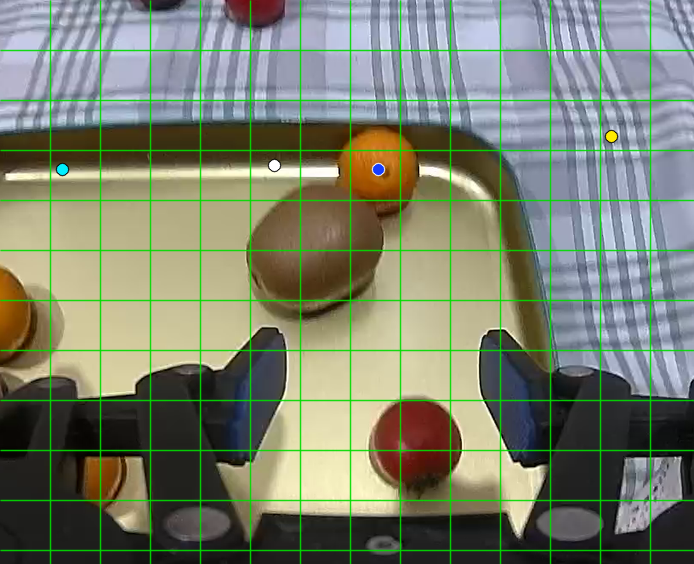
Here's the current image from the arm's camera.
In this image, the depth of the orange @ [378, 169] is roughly 291 mm.
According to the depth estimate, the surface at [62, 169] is 313 mm from the camera.
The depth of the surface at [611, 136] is 311 mm.
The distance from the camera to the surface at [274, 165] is 318 mm.
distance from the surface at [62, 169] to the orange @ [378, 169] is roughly 169 mm
